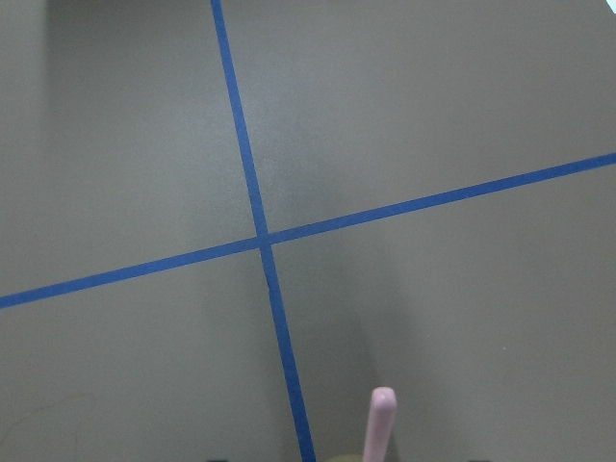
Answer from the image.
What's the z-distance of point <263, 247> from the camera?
Roughly 38.0 centimeters

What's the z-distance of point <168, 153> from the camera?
Roughly 41.6 centimeters

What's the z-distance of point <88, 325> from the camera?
Roughly 36.3 centimeters

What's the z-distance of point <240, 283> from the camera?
Roughly 37.0 centimeters

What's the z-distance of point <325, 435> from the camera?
Roughly 32.8 centimeters

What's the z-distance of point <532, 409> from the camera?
Roughly 32.8 centimeters

